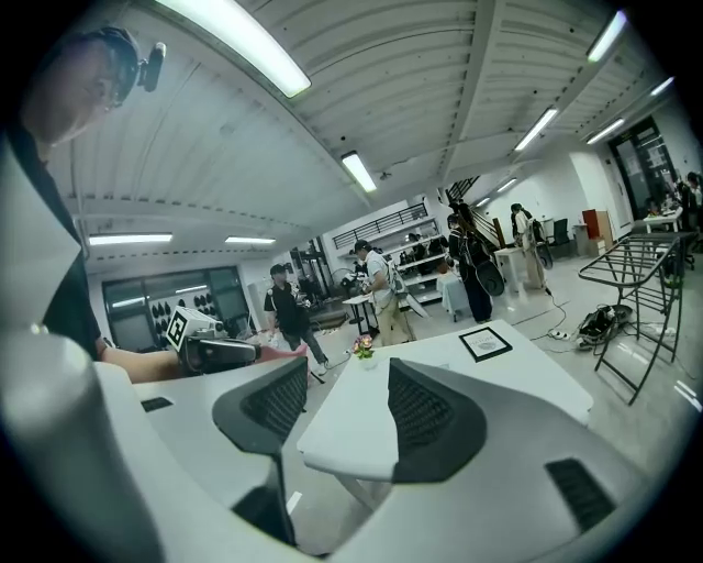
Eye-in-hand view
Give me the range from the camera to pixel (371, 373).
About 65.8 centimeters
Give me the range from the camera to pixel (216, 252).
About 379.0 centimeters
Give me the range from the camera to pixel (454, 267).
About 323.6 centimeters
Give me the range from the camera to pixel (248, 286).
About 442.6 centimeters
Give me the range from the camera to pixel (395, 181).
About 350.4 centimeters
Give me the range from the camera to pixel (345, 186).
About 309.9 centimeters
